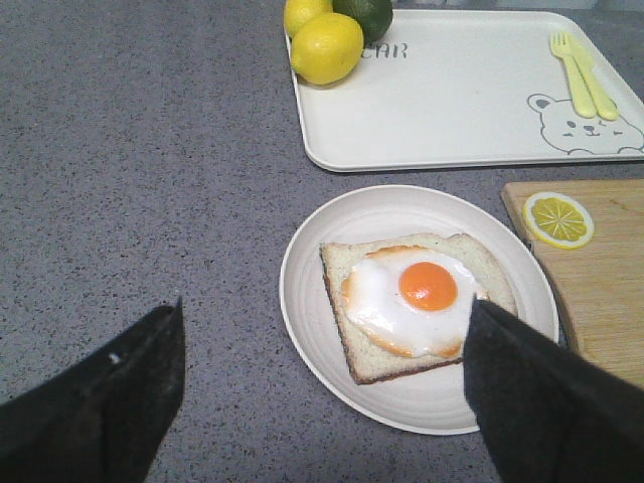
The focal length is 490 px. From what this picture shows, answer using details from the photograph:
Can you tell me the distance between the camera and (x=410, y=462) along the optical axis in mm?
308

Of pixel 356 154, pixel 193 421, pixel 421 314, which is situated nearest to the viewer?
pixel 193 421

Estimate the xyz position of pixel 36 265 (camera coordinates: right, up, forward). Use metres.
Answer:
(-0.211, -0.034, 0.367)

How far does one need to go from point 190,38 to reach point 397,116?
0.830ft

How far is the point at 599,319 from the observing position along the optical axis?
0.363 m

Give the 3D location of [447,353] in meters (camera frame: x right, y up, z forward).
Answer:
(0.083, -0.090, 0.332)

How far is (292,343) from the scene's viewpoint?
0.350 meters

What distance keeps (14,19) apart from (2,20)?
0.013 meters

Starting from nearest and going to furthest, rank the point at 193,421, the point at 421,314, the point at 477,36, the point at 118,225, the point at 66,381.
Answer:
the point at 66,381 < the point at 193,421 < the point at 421,314 < the point at 118,225 < the point at 477,36

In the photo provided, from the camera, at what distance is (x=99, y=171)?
0.428 metres

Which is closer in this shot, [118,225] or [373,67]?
[118,225]

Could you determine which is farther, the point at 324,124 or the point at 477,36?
the point at 477,36

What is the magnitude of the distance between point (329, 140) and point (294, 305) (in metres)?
0.190

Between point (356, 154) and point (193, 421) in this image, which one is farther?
point (356, 154)

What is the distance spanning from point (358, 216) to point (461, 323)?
0.121 meters

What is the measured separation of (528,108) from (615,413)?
20.62 inches

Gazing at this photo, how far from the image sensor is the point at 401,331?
0.335 m

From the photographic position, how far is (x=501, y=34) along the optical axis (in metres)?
0.624

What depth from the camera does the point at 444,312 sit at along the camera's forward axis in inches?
13.62

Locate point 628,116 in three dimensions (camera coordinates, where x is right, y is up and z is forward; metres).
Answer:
(0.332, 0.112, 0.542)

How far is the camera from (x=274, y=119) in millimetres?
490

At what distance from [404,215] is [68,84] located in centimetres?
35.6

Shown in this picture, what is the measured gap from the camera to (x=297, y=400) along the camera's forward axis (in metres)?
0.324
